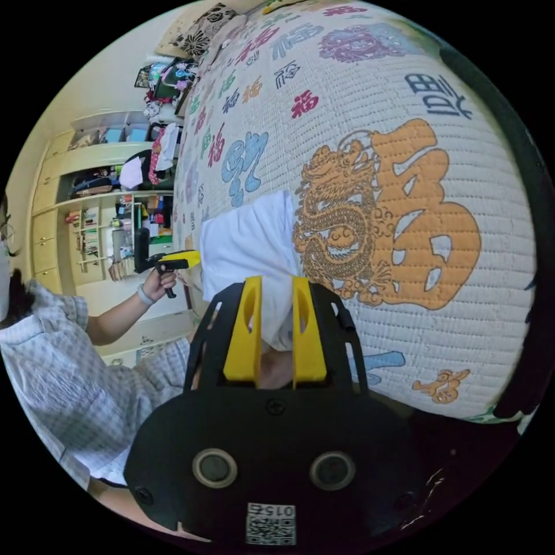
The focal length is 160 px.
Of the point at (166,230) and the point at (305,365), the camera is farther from the point at (166,230).
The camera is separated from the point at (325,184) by 0.14 metres.
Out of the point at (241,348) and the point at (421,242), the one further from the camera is the point at (421,242).
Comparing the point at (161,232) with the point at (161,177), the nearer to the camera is the point at (161,177).
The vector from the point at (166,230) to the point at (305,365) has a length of 3.09 metres.
